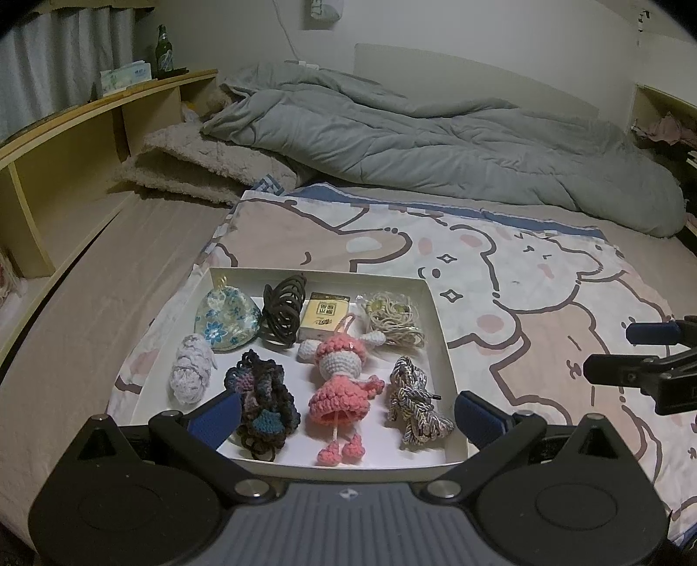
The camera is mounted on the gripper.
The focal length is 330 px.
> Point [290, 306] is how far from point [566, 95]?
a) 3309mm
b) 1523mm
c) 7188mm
b
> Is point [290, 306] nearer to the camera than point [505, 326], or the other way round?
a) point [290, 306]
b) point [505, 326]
a
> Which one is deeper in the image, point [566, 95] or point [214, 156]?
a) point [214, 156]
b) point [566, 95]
b
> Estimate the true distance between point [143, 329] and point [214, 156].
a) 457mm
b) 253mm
a
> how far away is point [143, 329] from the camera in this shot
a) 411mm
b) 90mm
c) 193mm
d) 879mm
a
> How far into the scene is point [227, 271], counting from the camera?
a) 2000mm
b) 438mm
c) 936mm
b
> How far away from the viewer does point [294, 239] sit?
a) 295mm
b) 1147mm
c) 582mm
c
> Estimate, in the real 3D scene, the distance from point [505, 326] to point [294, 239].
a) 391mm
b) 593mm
a
